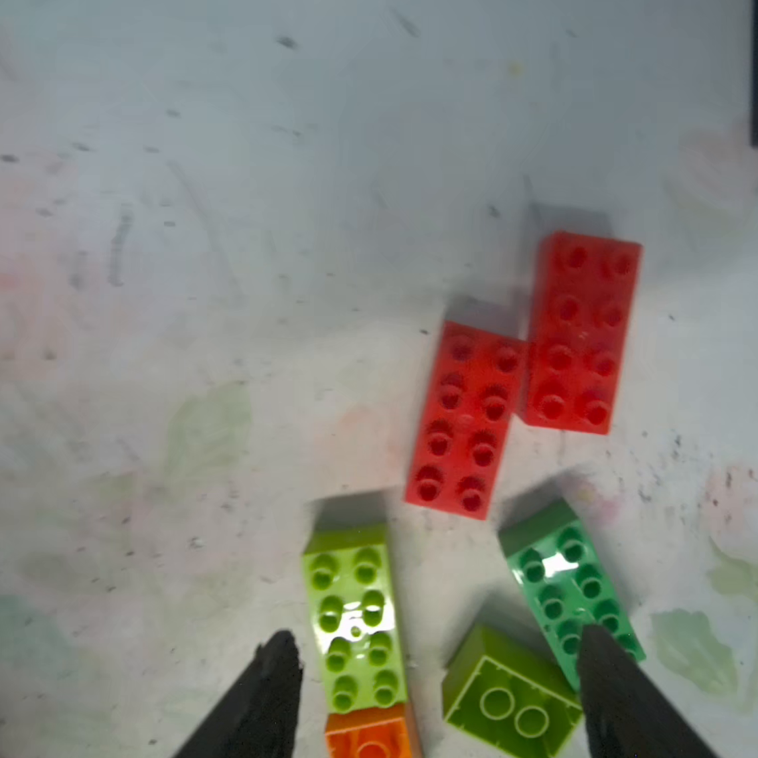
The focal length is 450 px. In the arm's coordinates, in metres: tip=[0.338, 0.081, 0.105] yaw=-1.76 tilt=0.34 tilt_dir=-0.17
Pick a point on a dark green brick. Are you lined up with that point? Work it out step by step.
Dark green brick: at (570, 600)
Going straight down, the gripper lands at: (431, 505)
Error right in the picture ≈ 0.055 m
Error up in the picture ≈ -0.036 m
Picture right, in the arm's axes = (cos(yaw), sin(yaw)) = (cos(-1.76), sin(-1.76)) = (-0.188, -0.982)
Picture up, in the arm's axes = (-sin(yaw), cos(yaw)) = (0.982, -0.188)
Move = error right * picture right + error up * picture up = 0.055 * (-0.188, -0.982) + (-0.036) * (0.982, -0.188) = (-0.046, -0.047) m
New position = tip + move = (0.338, 0.081) + (-0.046, -0.047) = (0.292, 0.034) m
Length of the move = sqrt((-0.046)^2 + (-0.047)^2) = 0.066 m
Lined up (within 0.02 m)? 0.066 >= 0.02, so no
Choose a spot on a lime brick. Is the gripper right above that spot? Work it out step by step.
Lime brick: at (356, 613)
Going straight down, the gripper lands at: (431, 505)
Error right in the picture ≈ -0.029 m
Error up in the picture ≈ -0.041 m
Picture right, in the arm's axes = (cos(yaw), sin(yaw)) = (cos(-1.76), sin(-1.76)) = (-0.188, -0.982)
Picture up, in the arm's axes = (-sin(yaw), cos(yaw)) = (0.982, -0.188)
Move = error right * picture right + error up * picture up = -0.029 * (-0.188, -0.982) + (-0.041) * (0.982, -0.188) = (-0.035, 0.036) m
New position = tip + move = (0.338, 0.081) + (-0.035, 0.036) = (0.303, 0.117) m
Length of the move = sqrt((-0.035)^2 + 0.036^2) = 0.050 m
Lined up (within 0.02 m)? 0.050 >= 0.02, so no
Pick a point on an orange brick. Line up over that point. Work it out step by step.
Orange brick: at (369, 748)
Going straight down, the gripper lands at: (431, 505)
Error right in the picture ≈ -0.023 m
Error up in the picture ≈ -0.096 m
Picture right, in the arm's axes = (cos(yaw), sin(yaw)) = (cos(-1.76), sin(-1.76)) = (-0.188, -0.982)
Picture up, in the arm's axes = (-sin(yaw), cos(yaw)) = (0.982, -0.188)
Move = error right * picture right + error up * picture up = -0.023 * (-0.188, -0.982) + (-0.096) * (0.982, -0.188) = (-0.090, 0.041) m
New position = tip + move = (0.338, 0.081) + (-0.090, 0.041) = (0.248, 0.122) m
Length of the move = sqrt((-0.090)^2 + 0.041^2) = 0.099 m
Lined up before the move (within 0.02 m)? 0.099 >= 0.02, so no
